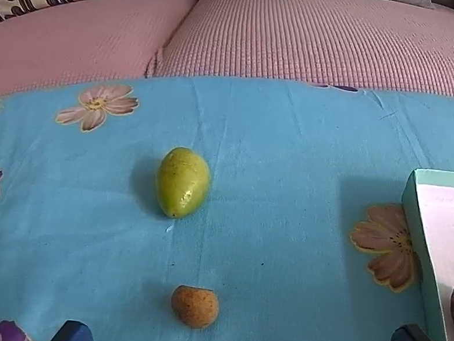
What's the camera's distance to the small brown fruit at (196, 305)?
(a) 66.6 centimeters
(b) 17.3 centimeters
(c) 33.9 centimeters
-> b
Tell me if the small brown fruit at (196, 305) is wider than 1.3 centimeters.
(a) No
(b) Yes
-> b
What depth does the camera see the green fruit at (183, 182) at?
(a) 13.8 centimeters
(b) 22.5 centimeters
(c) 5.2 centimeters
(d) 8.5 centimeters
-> b
